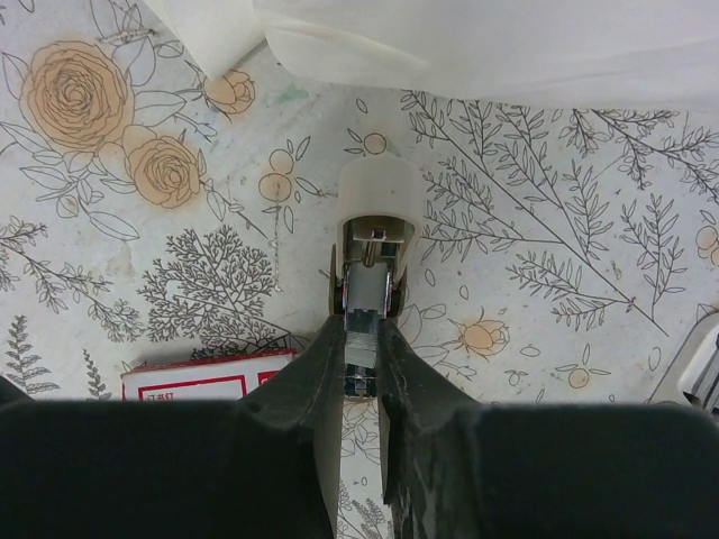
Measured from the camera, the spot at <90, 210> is 6.7 inches away.
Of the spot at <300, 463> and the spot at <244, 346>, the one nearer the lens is the spot at <300, 463>.
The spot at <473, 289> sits 7.1 inches from the camera.
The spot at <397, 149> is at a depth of 6.6 inches.
